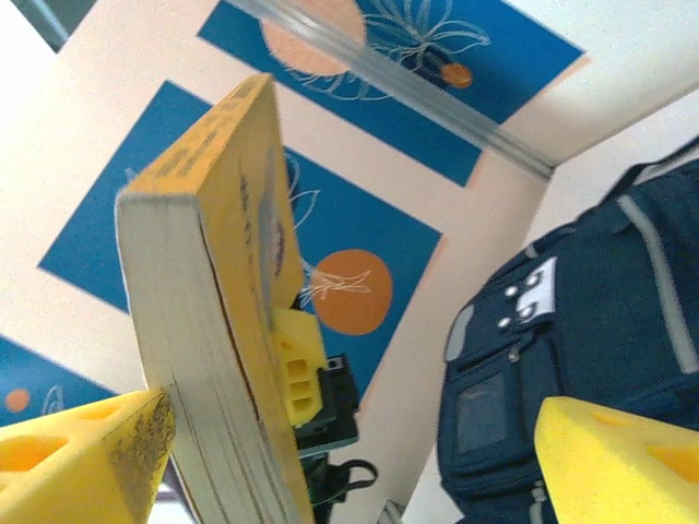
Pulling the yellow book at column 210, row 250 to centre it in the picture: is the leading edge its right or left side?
right
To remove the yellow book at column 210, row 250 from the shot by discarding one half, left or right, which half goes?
left
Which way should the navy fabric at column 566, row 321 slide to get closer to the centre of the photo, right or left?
left
